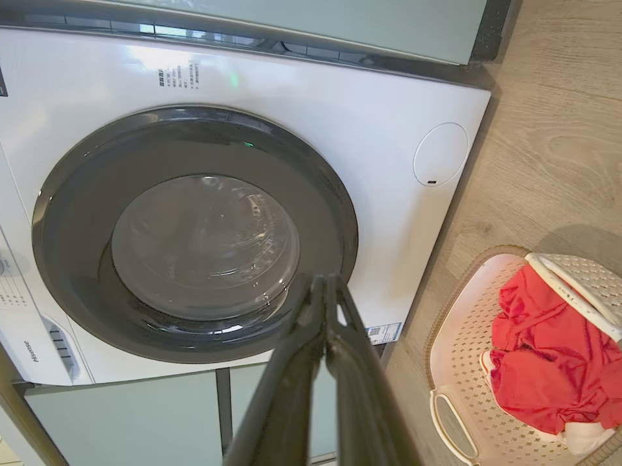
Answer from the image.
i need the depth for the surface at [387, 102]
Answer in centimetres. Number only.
48.9
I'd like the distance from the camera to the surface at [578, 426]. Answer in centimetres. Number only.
36.2
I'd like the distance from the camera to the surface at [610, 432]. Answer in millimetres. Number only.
320
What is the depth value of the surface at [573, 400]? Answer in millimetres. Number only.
368
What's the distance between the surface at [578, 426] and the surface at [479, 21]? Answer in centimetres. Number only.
57.7
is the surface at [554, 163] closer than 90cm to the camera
yes
